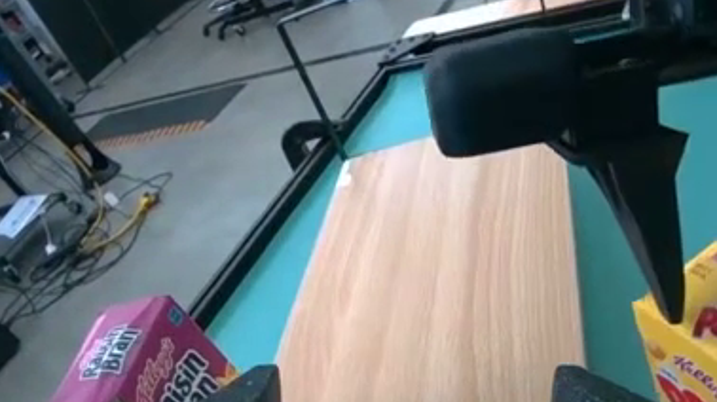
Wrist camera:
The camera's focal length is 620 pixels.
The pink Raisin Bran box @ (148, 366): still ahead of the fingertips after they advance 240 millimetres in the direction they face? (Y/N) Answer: N
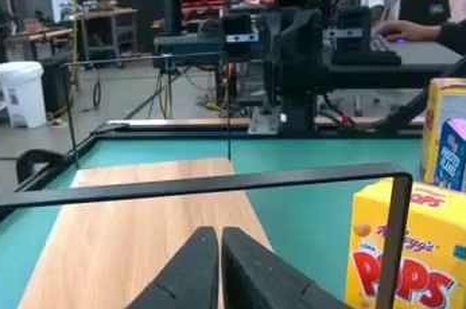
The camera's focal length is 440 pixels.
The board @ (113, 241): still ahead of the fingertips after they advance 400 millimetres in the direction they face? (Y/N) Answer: N
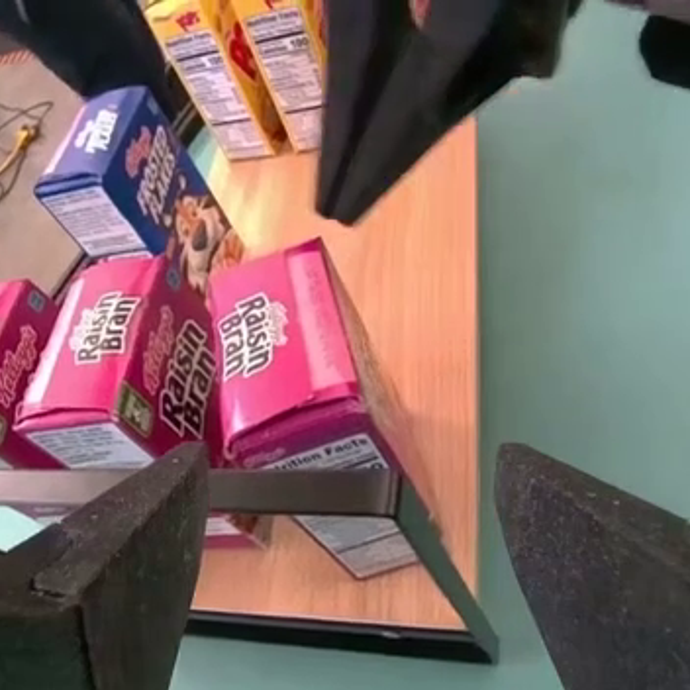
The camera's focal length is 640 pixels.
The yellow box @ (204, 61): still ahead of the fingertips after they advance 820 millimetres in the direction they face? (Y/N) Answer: N
